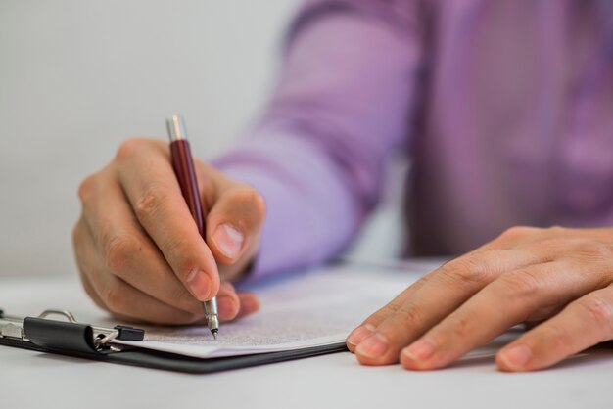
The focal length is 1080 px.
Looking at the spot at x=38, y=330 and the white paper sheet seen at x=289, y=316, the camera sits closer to the spot at x=38, y=330.
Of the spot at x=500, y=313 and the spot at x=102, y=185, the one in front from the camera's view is the spot at x=500, y=313.
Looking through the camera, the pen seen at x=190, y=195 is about 56 cm away.
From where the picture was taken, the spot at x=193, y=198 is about 56 cm away.
